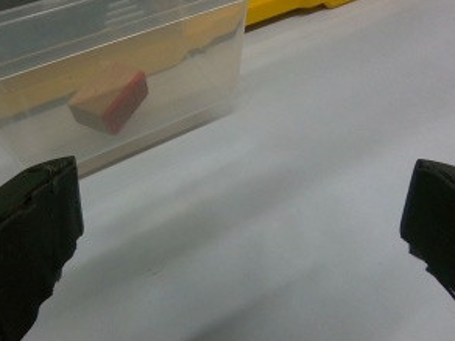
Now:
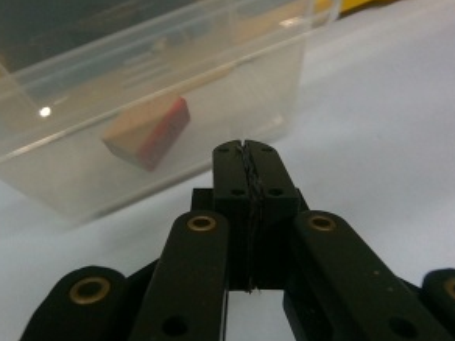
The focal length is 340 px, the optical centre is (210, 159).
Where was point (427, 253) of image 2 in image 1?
[349, 197]
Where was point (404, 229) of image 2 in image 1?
[330, 181]
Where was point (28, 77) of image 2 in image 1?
[19, 10]
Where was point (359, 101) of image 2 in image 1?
[289, 86]
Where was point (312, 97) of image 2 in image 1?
[251, 83]
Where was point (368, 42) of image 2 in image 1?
[295, 41]
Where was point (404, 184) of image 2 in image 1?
[328, 147]
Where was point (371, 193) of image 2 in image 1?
[303, 155]
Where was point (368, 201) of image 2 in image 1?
[301, 161]
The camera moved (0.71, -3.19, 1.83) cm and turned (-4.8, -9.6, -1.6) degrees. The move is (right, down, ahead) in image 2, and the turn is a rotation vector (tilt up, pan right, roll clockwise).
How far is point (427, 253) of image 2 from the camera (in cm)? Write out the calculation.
In image 1: (349, 197)
Lens distortion: small
Corrected for the turn = (349, 197) rotated by (4.8, 9.6, 1.6) degrees = (419, 175)
Shift in y = 175 - 253 = -78 px
Pixels from centre = 175 - 159 = 16 px
Depth = (focal length * move down - pixels from centre * move ahead) / shift = (340 * (-3.19) - 16 * 1.83) / (-78) = (-1084.6 - 29.28) / (-78) = -1113.88 / (-78) = 14.3 cm
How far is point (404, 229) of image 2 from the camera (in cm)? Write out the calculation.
In image 1: (330, 181)
Lens distortion: small
Corrected for the turn = (330, 181) rotated by (4.8, 9.6, 1.6) degrees = (398, 157)
Shift in y = 157 - 229 = -72 px
Pixels from centre = 157 - 159 = -2 px
Depth = (focal length * move down - pixels from centre * move ahead) / shift = (340 * (-3.19) - (-2) * 1.83) / (-72) = (-1084.6 - (-3.66)) / (-72) = -1080.94 / (-72) = 15.0 cm
